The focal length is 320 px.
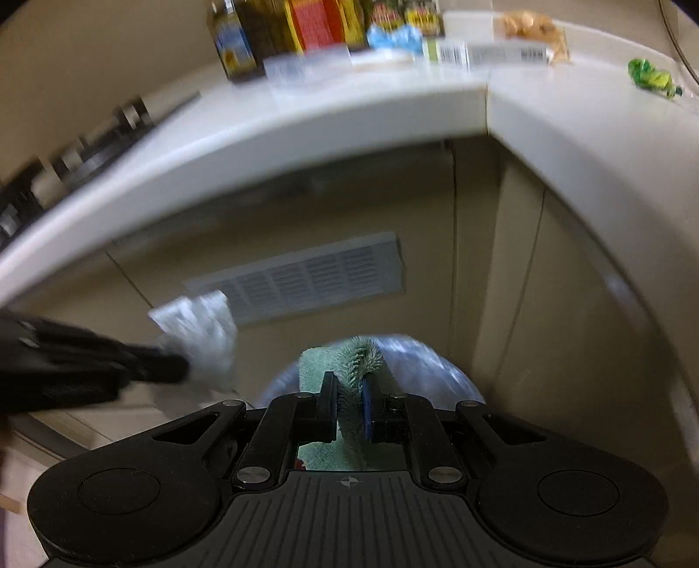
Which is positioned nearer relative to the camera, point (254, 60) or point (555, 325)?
point (555, 325)

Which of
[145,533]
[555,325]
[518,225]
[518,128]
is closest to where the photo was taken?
[145,533]

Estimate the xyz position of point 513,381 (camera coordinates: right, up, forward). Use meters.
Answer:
(0.190, -0.091, 0.335)

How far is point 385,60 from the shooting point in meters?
0.269

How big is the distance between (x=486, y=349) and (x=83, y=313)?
0.561 meters

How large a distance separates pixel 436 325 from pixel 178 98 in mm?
773

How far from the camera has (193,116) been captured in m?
0.349

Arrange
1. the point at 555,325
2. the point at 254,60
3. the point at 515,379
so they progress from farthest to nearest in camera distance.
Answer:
the point at 254,60 → the point at 515,379 → the point at 555,325

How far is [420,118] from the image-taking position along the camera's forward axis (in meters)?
0.200

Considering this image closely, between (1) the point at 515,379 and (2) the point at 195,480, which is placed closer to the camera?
(2) the point at 195,480

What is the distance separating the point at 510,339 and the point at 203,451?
34.1 centimetres

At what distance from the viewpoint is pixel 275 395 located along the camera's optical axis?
1.107ft

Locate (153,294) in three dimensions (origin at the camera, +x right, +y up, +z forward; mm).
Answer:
(-222, 9, 328)

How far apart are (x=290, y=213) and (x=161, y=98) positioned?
68.0cm

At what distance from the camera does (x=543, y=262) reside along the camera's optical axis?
0.224 meters

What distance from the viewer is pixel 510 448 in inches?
2.43

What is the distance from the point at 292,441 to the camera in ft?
0.243

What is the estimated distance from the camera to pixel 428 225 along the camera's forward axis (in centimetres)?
29.9

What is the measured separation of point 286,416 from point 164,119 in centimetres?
55.9

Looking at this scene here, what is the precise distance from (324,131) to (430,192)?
0.113 metres

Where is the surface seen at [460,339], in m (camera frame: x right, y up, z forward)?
(0.162, -0.053, 0.449)

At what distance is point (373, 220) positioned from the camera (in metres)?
0.291

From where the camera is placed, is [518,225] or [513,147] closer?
[513,147]
